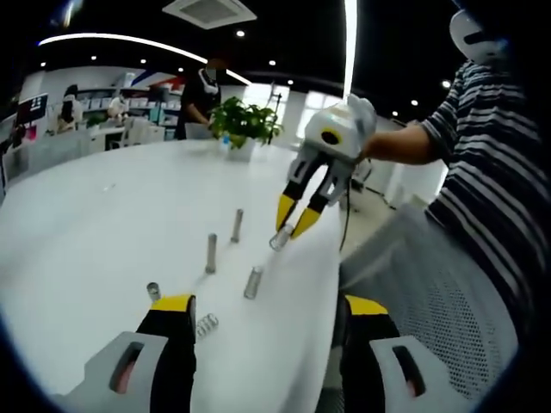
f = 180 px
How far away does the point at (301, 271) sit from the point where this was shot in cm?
27.7
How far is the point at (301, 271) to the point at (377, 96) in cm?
481.7
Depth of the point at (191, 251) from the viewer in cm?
25.6
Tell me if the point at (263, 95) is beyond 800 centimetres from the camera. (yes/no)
No.
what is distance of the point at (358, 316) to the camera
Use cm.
7.5
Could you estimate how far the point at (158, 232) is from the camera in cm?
27.0
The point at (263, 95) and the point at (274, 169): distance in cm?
467.7
